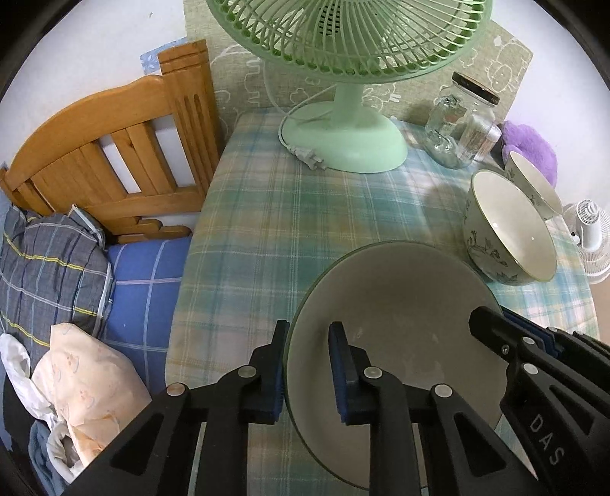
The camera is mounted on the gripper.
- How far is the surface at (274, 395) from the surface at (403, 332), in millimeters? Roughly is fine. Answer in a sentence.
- The distance of the surface at (274, 395) from the surface at (403, 332) is about 98 mm.
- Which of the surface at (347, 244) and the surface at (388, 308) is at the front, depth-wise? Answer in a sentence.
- Checking the surface at (347, 244) against the surface at (388, 308), the one with less depth is the surface at (388, 308).
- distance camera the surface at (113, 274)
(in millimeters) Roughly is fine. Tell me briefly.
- The scene depth at the surface at (113, 274) is 471 mm.
